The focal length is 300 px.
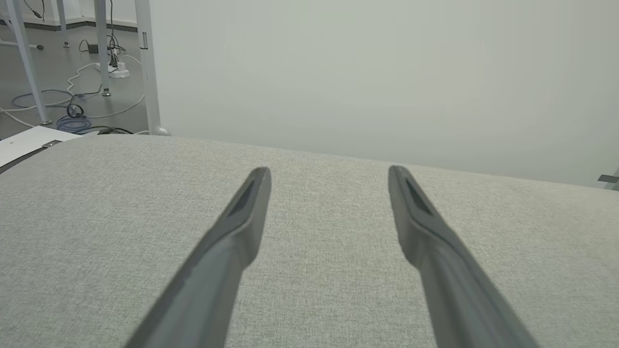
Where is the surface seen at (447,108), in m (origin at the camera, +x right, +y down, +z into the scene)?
(0.311, -0.148, 0.652)

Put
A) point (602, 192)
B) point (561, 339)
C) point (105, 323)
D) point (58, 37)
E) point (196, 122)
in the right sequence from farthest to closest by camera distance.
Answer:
1. point (58, 37)
2. point (196, 122)
3. point (602, 192)
4. point (561, 339)
5. point (105, 323)

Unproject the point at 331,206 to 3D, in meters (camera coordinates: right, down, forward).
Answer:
(0.025, 0.037, 0.341)

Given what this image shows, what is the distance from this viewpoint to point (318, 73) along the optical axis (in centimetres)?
62.2

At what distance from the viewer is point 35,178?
1.103 ft

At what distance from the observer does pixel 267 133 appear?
27.75 inches

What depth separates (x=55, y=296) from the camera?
0.219 meters

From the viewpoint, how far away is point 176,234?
0.280 metres

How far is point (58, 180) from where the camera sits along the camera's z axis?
0.334m

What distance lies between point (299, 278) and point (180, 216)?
13.6 centimetres

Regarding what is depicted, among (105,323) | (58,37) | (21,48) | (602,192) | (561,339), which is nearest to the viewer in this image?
(105,323)

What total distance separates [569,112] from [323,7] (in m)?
0.613

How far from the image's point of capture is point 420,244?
7.8cm

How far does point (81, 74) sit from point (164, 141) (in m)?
1.645

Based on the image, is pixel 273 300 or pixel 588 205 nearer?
pixel 273 300

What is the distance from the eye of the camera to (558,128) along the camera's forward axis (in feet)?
2.202

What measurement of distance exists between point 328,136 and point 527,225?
43.5 cm

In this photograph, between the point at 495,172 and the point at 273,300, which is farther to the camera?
the point at 495,172

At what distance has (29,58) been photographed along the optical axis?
3.419 feet

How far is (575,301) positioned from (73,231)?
470 mm

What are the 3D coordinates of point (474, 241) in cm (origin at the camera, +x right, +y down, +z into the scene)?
(18.1, 7.4, 32.3)

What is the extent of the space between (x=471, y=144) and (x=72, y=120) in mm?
1439

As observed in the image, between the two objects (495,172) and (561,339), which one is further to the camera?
(495,172)
